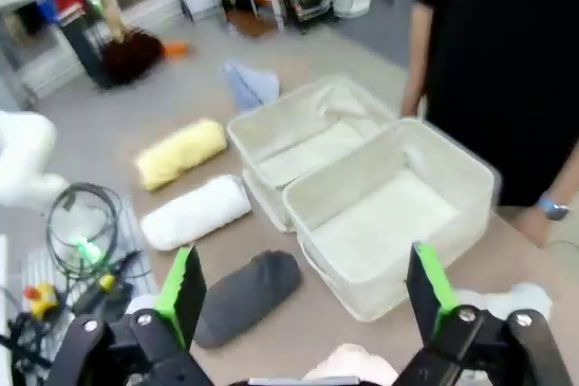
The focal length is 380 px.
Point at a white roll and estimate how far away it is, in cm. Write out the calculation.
Pixel: (192, 216)
Edge pixels: (185, 194), (206, 234)
Span in pixels = sqrt((206 - 185)**2 + (234 - 194)**2) = 45 px
Physical span ~ 8.6 cm
Distance from the camera = focal length * physical span / span in pixels = 380 * 8.6 / 45 = 72.6 cm
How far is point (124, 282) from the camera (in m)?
0.84
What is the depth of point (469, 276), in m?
0.57
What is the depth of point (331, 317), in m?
0.57
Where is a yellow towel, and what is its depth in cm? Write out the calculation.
Pixel: (199, 142)
Edge pixels: (141, 175), (222, 127)
Span in pixels = sqrt((222 - 141)**2 + (175 - 127)**2) = 94 px
Physical span ~ 22.4 cm
Distance from the camera = focal length * physical span / span in pixels = 380 * 22.4 / 94 = 90.6 cm
